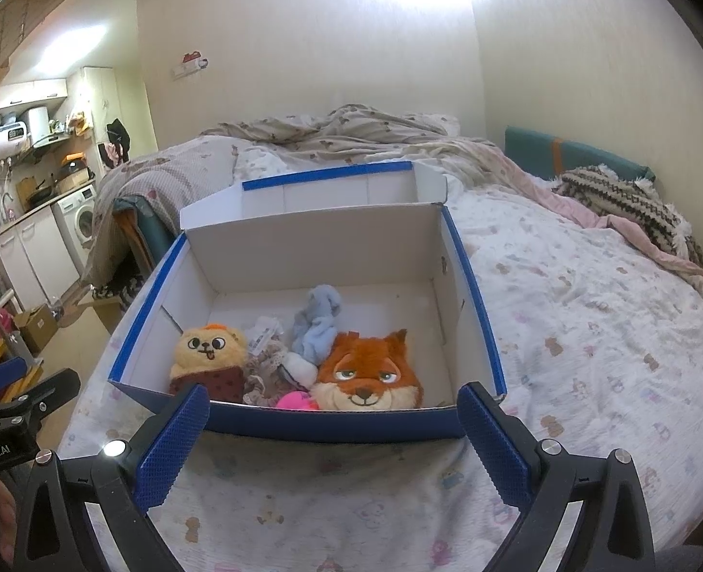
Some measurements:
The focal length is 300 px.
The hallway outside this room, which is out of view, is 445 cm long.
Question: How much distance separates the camera from the orange fox plush at (367, 374)? Reply in plain English.
Answer: The picture puts the orange fox plush at (367, 374) at a depth of 26.6cm.

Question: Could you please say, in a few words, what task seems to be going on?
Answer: Handling soft toys in a box

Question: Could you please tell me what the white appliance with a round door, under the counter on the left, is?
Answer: It is a front-loading washing machine.

Question: Relative to the camera, is the spot at (209, 355) farther off than the blue cardboard box at (318, 251)?
Answer: no

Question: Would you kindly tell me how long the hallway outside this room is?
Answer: The hallway is 445 cm long.

Question: Would you say the spot at (265, 372) is behind the point at (361, 325), depth-wise, from the camera's view?
Answer: no

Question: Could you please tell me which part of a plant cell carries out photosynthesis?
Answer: Photosynthesis takes place in the chloroplasts.

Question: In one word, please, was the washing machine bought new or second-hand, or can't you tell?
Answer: Unknown

